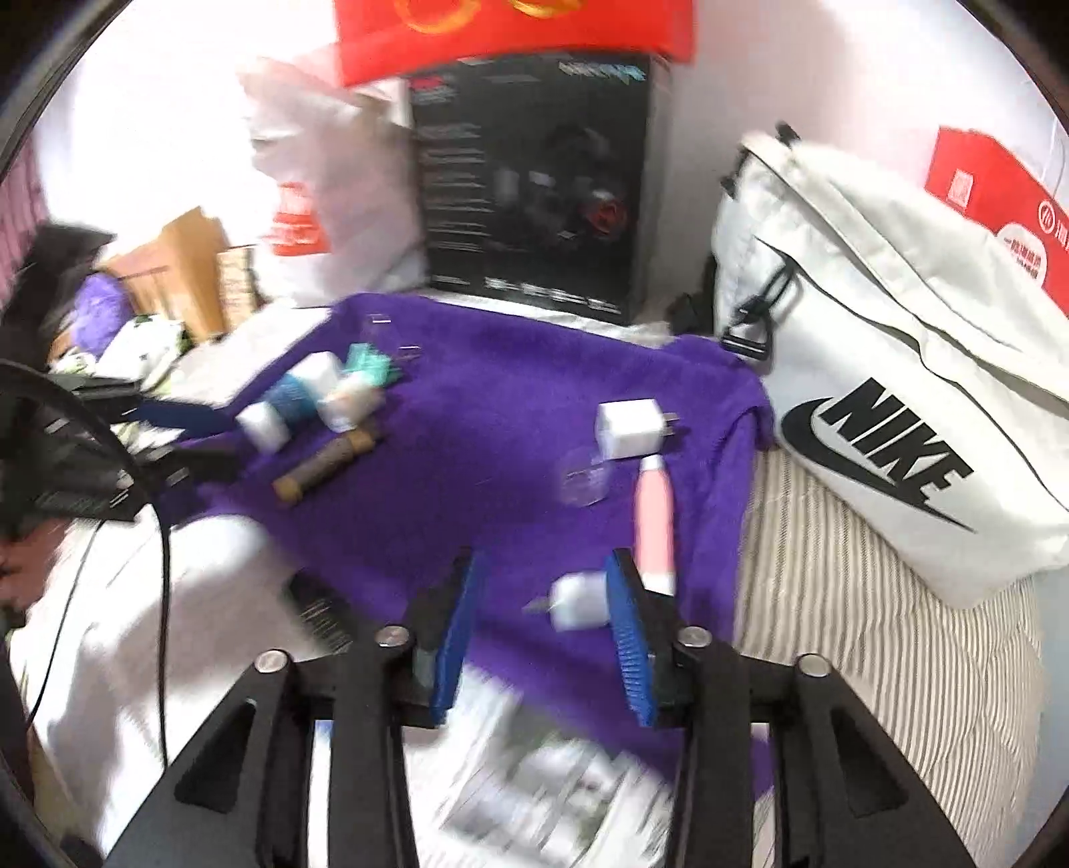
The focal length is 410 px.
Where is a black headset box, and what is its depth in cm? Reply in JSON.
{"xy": [540, 161], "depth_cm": 26.0}
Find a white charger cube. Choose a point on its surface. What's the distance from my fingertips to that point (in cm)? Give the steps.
Where the fingertips would meet: at (547, 567), depth ≈ 12.9 cm
White charger cube: at (633, 429), depth ≈ 22.2 cm
Forward = object depth - fingertip depth = 22.2 - 12.9 = 9.3 cm
Right of the fingertips ≈ 4.8 cm
Down from the fingertips ≈ -5.0 cm
Distance = √(forward² + right² + down²) = √(9.3² + 4.8² + (-5.0)²) = 11.6 cm
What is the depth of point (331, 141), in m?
0.234
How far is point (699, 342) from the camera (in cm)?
25.8
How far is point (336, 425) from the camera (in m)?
0.248
